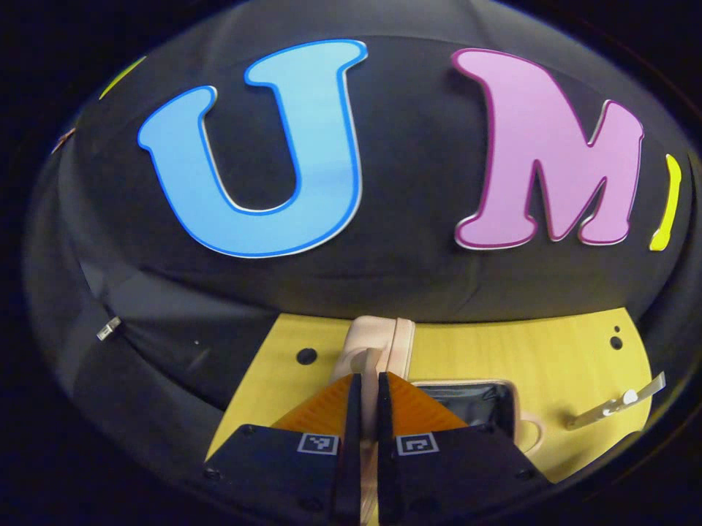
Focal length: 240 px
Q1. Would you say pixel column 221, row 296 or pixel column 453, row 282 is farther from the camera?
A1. pixel column 221, row 296

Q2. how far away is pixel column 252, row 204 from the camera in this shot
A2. 27 centimeters

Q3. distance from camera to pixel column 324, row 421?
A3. 7 centimeters

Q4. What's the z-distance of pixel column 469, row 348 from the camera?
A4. 46 centimeters

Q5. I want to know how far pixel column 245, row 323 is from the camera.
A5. 61 centimeters

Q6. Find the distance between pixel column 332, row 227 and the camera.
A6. 28 centimeters

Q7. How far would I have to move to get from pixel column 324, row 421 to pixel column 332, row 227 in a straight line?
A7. 24 centimeters

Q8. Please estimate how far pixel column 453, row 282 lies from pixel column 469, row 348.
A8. 24 centimeters

